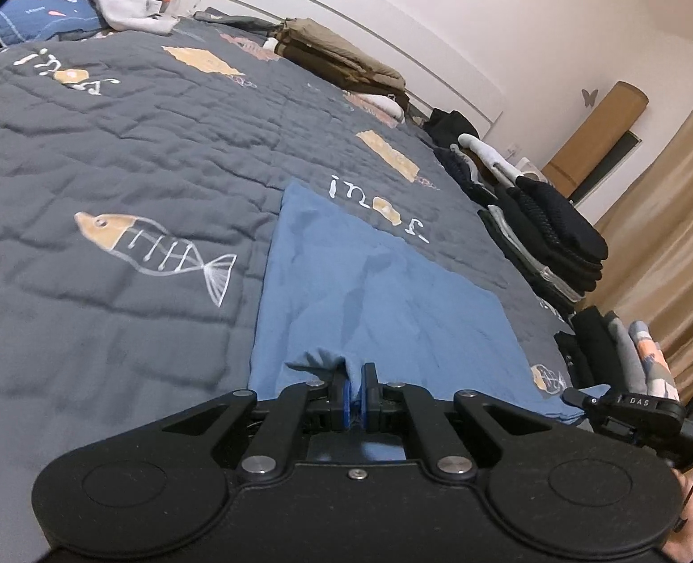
range to pixel x=493, y=121 (m):
1.65
pixel x=579, y=50 depth estimate (m):
1.31
pixel x=567, y=509 compared to pixel x=579, y=124, nearer:
pixel x=567, y=509
farther of pixel x=578, y=116 and pixel x=284, y=306:
pixel x=578, y=116
pixel x=191, y=29 depth from viewpoint (m):
0.79
distance between pixel x=579, y=50 and pixel x=578, y=116 (m):
0.48
Distance (pixel x=284, y=306, pixel x=579, y=124) (m):
2.43
